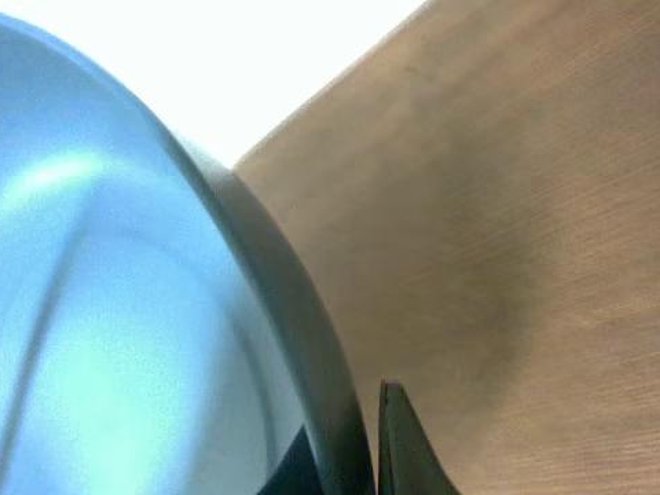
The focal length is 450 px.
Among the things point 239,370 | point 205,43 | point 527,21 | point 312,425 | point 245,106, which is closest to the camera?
point 312,425

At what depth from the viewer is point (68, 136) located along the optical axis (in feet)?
0.437

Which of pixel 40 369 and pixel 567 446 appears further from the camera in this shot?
pixel 567 446

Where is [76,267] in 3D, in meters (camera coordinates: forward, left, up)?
(0.144, 0.080, -0.006)

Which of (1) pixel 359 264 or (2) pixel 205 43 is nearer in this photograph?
(1) pixel 359 264

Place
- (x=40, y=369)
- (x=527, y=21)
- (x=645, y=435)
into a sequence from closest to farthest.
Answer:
1. (x=40, y=369)
2. (x=645, y=435)
3. (x=527, y=21)

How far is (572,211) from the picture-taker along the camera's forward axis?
22.4 centimetres

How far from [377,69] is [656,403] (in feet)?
0.973

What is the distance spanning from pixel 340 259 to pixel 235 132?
0.727 ft

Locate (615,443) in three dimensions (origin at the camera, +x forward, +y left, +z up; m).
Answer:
(0.185, -0.123, -0.085)

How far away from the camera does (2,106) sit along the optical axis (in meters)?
0.132

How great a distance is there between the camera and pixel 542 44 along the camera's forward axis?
0.262m

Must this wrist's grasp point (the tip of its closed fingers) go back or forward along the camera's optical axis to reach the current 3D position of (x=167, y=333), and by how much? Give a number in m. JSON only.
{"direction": "forward", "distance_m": 0.040}

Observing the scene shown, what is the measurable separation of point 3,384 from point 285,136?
0.319 meters

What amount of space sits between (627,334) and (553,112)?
5.03 inches

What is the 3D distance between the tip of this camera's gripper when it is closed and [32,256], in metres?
0.120

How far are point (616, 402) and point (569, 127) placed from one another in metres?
0.142

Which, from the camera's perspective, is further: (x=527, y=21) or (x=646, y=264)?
(x=527, y=21)

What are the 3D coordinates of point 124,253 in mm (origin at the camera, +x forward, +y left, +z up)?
(137, 62, -2)

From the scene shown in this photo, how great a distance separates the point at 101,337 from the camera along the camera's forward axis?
143 millimetres

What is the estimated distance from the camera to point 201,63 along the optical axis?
0.398 metres

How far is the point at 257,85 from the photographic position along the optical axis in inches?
16.72

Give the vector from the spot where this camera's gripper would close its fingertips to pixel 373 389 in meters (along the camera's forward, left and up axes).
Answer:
(0.185, -0.023, -0.055)

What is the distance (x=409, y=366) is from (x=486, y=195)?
0.368 ft

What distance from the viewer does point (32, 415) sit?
0.156m

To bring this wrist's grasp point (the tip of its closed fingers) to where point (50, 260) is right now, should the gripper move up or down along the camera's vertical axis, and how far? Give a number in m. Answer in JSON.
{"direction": "up", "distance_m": 0.030}

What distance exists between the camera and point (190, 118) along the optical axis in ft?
1.492
